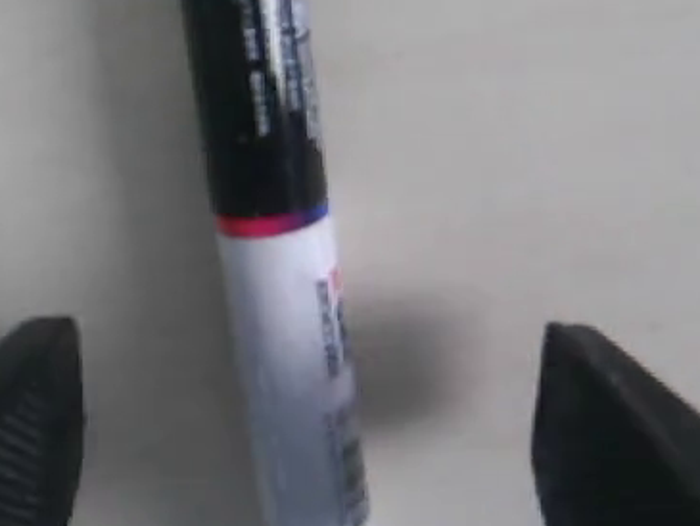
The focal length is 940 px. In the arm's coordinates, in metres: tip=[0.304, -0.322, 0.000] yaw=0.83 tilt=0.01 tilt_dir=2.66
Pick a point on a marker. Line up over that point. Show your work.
Marker: pixel (275, 202)
Going straight down, the gripper lands at: (322, 391)
Offset right in the picture ≈ -0.006 m
Offset up in the picture ≈ 0.026 m
Picture right, in the arm's axes = (cos(yaw), sin(yaw)) = (cos(0.83), sin(0.83)) = (0.675, 0.738)
Picture up, in the arm's axes = (-sin(yaw), cos(yaw)) = (-0.738, 0.675)
Move = offset right · picture right + offset up · picture up = -0.006 · (0.675, 0.738) + 0.026 · (-0.738, 0.675) = (-0.023, 0.013) m
New position = tip + move = (0.304, -0.322) + (-0.023, 0.013) = (0.281, -0.309) m
Distance to move = √((-0.023)² + 0.013²) = 0.026 m
Lined up already (within 0.02 m)? 0.026 ≥ 0.02, so no
